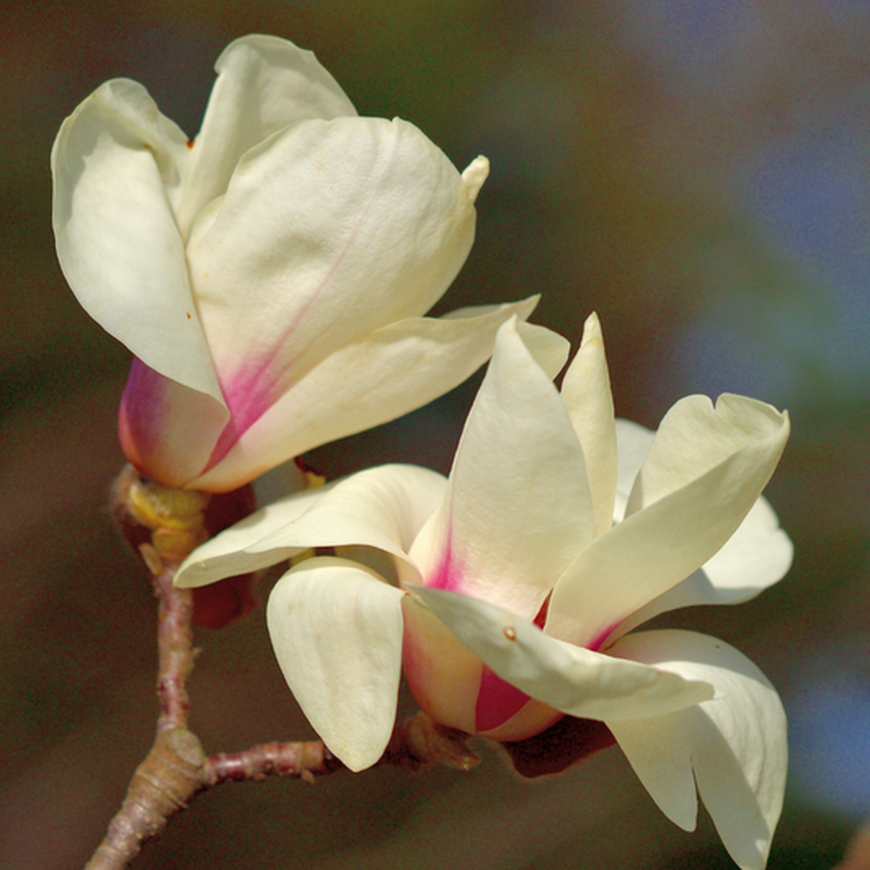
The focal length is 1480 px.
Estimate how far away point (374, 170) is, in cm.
32.7
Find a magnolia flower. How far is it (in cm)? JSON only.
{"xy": [545, 586], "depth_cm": 30.2}
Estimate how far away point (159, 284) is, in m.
0.330
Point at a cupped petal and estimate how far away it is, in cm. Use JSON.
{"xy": [369, 386], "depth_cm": 34.9}
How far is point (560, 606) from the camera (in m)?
0.299
